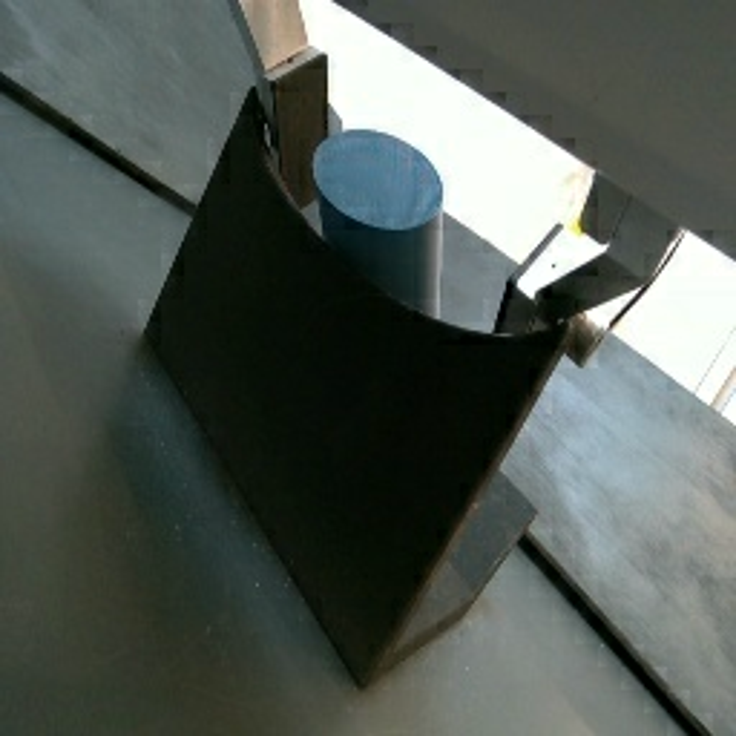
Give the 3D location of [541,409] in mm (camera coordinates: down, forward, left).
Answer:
(23, 354, -144)

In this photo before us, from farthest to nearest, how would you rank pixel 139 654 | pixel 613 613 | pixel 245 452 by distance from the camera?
pixel 613 613, pixel 245 452, pixel 139 654

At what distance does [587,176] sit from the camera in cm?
52.9

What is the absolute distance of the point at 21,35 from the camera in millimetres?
275

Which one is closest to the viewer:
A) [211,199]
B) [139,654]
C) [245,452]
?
[139,654]

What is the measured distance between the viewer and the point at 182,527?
0.101 meters

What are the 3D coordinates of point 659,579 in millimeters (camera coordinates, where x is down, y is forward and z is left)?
(99, 282, -190)

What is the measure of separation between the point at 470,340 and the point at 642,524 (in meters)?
0.276

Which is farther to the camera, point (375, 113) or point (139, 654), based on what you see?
point (375, 113)

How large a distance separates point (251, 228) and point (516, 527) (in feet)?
0.425

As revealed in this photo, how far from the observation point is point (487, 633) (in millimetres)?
164

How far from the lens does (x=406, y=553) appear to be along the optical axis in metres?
0.102

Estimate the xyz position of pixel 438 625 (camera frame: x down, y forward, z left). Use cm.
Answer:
(5.6, 13.2, -2.3)

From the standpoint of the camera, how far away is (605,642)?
264 mm

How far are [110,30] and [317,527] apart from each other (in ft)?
1.141

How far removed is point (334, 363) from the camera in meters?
0.117

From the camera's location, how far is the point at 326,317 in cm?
12.0

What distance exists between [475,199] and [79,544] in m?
0.577

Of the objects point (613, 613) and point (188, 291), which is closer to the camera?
point (188, 291)

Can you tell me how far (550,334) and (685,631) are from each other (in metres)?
0.263

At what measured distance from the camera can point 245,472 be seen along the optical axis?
0.422 feet

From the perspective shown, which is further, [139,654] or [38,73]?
[38,73]

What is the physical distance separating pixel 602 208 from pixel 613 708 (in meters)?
0.181
